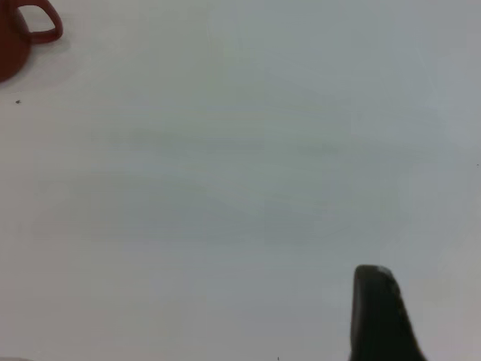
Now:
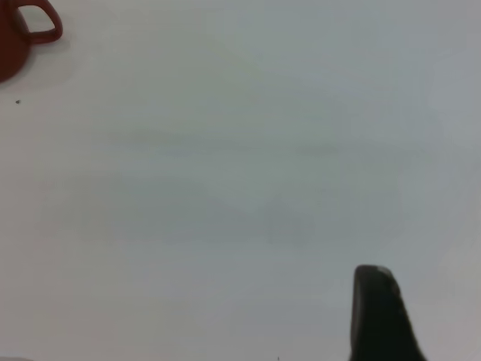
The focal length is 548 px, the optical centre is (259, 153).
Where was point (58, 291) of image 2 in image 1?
[58, 291]
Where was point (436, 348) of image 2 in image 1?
[436, 348]
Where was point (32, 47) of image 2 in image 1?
[33, 47]
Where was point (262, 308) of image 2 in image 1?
[262, 307]
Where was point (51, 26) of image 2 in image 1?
[52, 26]
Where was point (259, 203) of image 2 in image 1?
[259, 203]
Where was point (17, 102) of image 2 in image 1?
[17, 102]
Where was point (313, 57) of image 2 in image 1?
[313, 57]
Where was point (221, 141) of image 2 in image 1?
[221, 141]
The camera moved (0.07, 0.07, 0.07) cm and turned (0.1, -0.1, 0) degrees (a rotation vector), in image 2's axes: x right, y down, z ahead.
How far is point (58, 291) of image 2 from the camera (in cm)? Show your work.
In image 1: (58, 291)
Lens distortion: small
Corrected for the turn = (58, 291) rotated by (-0.1, 0.1, 0) degrees = (59, 292)
Parallax in x = 59 - 58 = 1 px, too small to triangulate
Estimated depth ≈ 45.4 cm
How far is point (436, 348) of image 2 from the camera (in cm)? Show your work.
In image 1: (436, 348)
Lens distortion: small
Corrected for the turn = (436, 348) rotated by (-0.1, 0.1, 0) degrees = (437, 349)
Parallax in x = 437 - 436 = 1 px, too small to triangulate
Estimated depth ≈ 44.8 cm
